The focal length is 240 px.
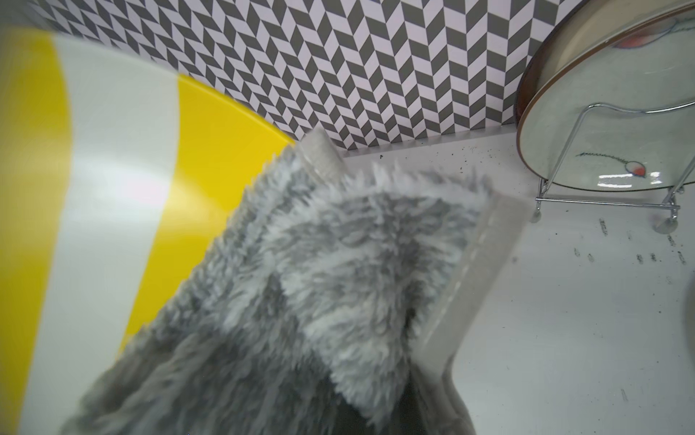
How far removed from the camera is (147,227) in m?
0.11

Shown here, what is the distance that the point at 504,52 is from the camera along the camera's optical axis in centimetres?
29.5

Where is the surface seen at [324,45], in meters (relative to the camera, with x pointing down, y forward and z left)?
(-0.231, 0.343, 0.041)

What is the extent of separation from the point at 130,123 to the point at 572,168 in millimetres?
332

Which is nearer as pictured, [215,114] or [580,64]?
[215,114]

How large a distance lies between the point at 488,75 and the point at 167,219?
382 mm

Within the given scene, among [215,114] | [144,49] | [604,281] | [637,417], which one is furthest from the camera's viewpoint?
[144,49]

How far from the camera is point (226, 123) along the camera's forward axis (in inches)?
3.95

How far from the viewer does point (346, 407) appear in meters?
0.06

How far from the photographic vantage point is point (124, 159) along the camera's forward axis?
10.5 cm

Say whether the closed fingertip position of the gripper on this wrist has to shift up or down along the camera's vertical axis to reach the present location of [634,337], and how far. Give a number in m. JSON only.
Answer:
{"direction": "down", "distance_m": 0.044}

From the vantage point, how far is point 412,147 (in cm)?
41.6

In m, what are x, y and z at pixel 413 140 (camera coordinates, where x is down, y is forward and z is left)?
(-0.131, 0.422, -0.104)

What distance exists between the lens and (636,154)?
19.9cm

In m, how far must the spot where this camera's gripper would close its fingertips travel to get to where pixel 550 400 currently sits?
0.23

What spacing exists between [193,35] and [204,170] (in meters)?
0.41

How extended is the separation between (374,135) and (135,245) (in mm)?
400

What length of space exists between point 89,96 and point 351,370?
0.14 m

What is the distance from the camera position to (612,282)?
0.23 m

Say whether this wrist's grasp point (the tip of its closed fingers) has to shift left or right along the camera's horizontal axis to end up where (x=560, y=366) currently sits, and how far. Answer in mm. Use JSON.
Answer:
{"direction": "right", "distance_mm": 187}

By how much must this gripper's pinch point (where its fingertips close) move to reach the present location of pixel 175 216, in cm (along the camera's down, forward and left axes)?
(-5.3, 1.6, 8.2)

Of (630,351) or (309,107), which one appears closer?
(630,351)

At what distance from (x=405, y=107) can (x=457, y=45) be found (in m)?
0.10

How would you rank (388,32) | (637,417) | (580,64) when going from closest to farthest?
1. (580,64)
2. (637,417)
3. (388,32)

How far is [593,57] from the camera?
0.518ft

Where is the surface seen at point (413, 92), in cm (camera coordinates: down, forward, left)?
(-18.1, 36.8, -9.1)
